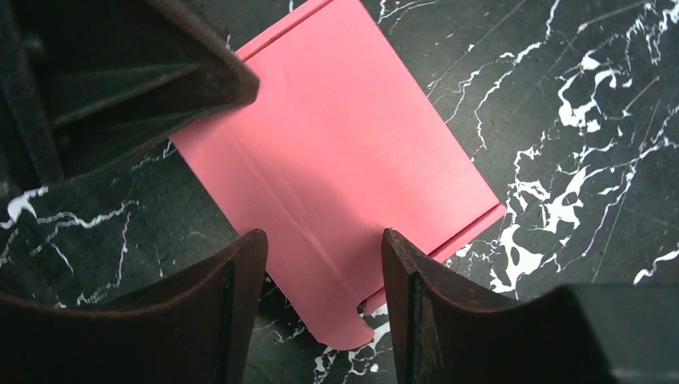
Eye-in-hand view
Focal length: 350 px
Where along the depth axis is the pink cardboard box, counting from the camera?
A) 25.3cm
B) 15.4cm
B
